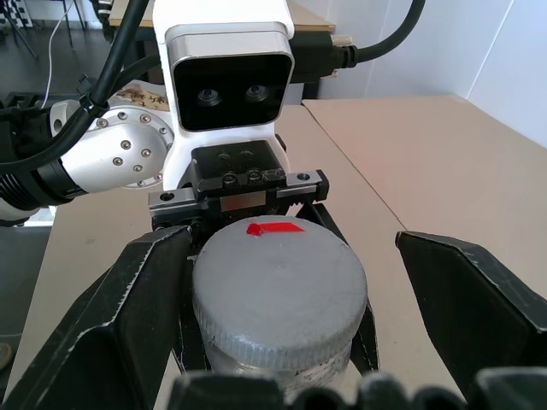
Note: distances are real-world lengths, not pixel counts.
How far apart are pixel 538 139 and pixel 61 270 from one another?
2.650 feet

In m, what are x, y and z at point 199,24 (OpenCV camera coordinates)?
(-0.022, -0.058, 0.106)

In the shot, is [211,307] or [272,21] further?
[272,21]

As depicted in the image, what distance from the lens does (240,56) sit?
106mm

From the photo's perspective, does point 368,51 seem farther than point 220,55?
Yes

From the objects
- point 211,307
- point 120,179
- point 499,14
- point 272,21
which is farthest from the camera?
point 499,14

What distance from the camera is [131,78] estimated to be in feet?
0.452

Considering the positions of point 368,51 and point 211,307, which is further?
point 368,51

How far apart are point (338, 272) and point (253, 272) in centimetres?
2.3

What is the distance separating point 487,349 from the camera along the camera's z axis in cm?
6.6

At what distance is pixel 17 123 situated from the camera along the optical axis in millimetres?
200

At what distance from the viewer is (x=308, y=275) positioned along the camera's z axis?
0.090 metres

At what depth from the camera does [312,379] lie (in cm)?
8.2

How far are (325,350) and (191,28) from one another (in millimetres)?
101

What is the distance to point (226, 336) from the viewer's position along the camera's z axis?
76mm

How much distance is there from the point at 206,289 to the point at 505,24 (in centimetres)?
85.9

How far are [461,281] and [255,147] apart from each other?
0.099 meters

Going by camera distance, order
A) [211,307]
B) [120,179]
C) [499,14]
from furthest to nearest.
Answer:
[499,14] → [120,179] → [211,307]

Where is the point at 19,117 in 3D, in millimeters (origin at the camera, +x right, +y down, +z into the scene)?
(-151, -53, 202)

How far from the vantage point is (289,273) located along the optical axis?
90 millimetres

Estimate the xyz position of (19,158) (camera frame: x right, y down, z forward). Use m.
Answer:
(-0.147, -0.028, 0.196)

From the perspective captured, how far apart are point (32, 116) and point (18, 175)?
0.122 ft

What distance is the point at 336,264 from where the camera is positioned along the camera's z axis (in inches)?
3.72
